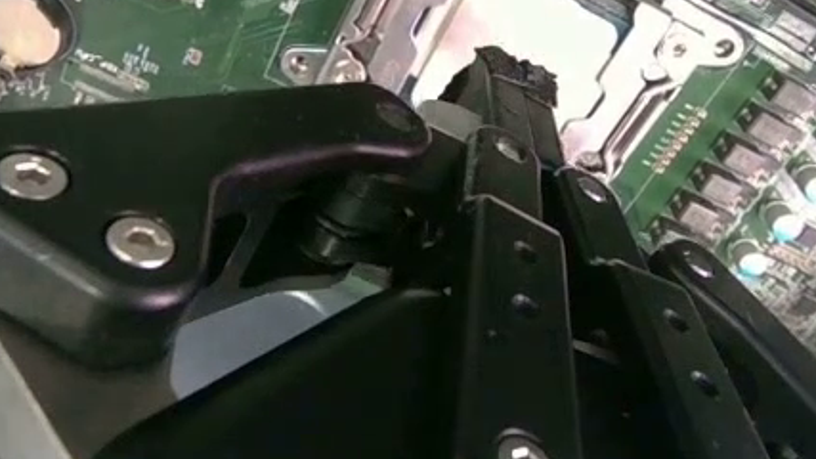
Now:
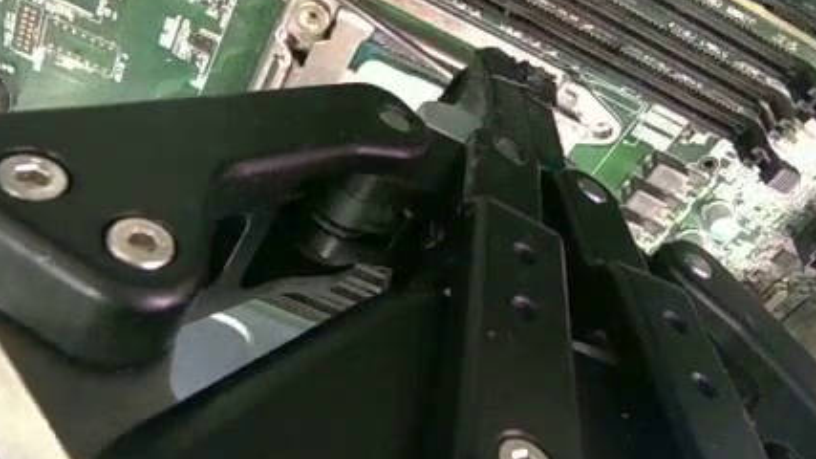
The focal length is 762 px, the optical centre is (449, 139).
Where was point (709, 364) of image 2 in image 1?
on the gripper
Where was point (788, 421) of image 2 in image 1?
on the gripper
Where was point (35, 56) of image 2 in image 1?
out of view
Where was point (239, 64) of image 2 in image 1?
out of view
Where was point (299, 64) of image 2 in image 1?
out of view
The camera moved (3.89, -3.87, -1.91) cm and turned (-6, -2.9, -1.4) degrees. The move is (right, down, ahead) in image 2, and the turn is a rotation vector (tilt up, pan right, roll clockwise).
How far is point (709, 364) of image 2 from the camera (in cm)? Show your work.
In image 1: it moves with the camera, so can't triangulate
Depth by eye ≈ 8.7 cm
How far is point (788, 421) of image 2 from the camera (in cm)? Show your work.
In image 1: it moves with the camera, so can't triangulate
Depth by eye ≈ 9.7 cm
